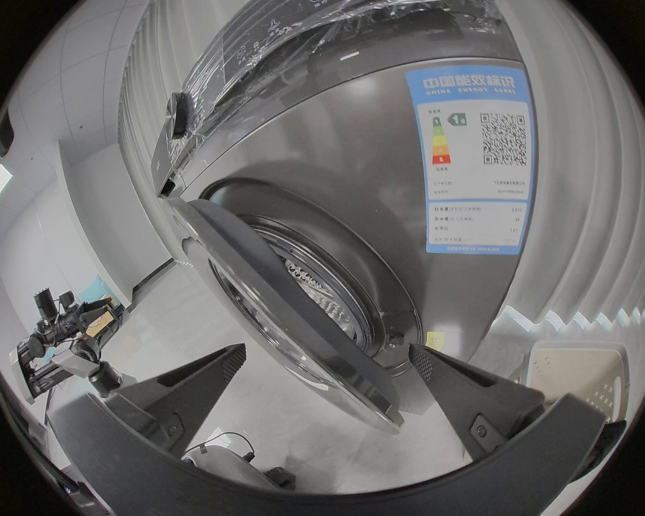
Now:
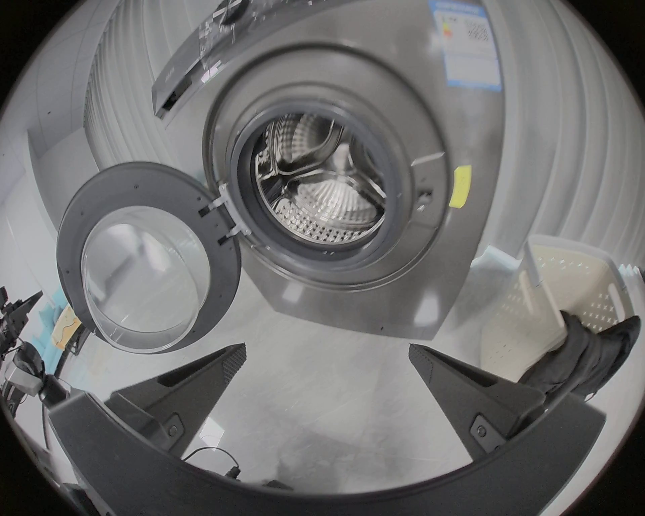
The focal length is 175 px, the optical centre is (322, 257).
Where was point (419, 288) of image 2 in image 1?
[398, 388]
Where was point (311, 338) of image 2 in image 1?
[308, 392]
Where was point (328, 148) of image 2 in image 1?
hidden
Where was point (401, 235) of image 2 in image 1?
[375, 356]
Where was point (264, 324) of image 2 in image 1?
[269, 369]
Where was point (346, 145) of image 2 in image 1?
hidden
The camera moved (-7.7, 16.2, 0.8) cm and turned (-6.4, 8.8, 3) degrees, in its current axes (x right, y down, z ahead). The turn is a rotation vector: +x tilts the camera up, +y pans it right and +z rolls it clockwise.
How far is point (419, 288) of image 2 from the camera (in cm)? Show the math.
Same point in image 1: (398, 388)
Lens distortion: too large to triangulate
Estimated depth ≈ 32.8 cm
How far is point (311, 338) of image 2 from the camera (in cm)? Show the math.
Same point in image 1: (308, 392)
Lens distortion: too large to triangulate
Estimated depth ≈ 59.5 cm
